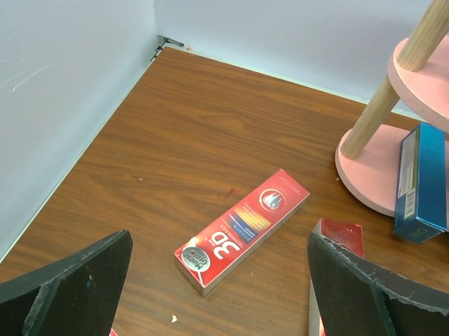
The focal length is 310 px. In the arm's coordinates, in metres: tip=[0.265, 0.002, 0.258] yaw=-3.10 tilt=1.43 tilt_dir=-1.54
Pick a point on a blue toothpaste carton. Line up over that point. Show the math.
Blue toothpaste carton: at (421, 197)
Going straight down, the gripper lands at: (206, 329)
Offset right in the picture: about 0.270 m
Offset up in the picture: about 0.148 m
Picture right, in the arm's axes = (cos(yaw), sin(yaw)) = (cos(-3.10), sin(-3.10)) = (-0.999, -0.042)
Picture up, in the arm's axes = (-sin(yaw), cos(yaw)) = (0.042, -0.999)
Move = offset right * picture right + offset up * picture up = 0.270 * (-0.999, -0.042) + 0.148 * (0.042, -0.999) = (-0.264, -0.159) m
Goal = tip + move = (0.265, 0.002) + (-0.264, -0.159) = (0.001, -0.157) m
Length of the move = sqrt((-0.264)^2 + (-0.159)^2) = 0.308 m
Lined up before the move (within 0.02 m)? 0.308 >= 0.02, so no
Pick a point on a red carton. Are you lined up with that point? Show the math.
Red carton: at (222, 246)
Going straight down, the gripper lands at: (206, 329)
Offset right in the picture: about 0.015 m
Offset up in the picture: about 0.086 m
Picture right, in the arm's axes = (cos(yaw), sin(yaw)) = (cos(-3.10), sin(-3.10)) = (-0.999, -0.042)
Picture up, in the arm's axes = (-sin(yaw), cos(yaw)) = (0.042, -0.999)
Move = offset right * picture right + offset up * picture up = 0.015 * (-0.999, -0.042) + 0.086 * (0.042, -0.999) = (-0.011, -0.087) m
Goal = tip + move = (0.265, 0.002) + (-0.011, -0.087) = (0.254, -0.085) m
Length of the move = sqrt((-0.011)^2 + (-0.087)^2) = 0.088 m
Lined up (within 0.02 m)? 0.088 >= 0.02, so no
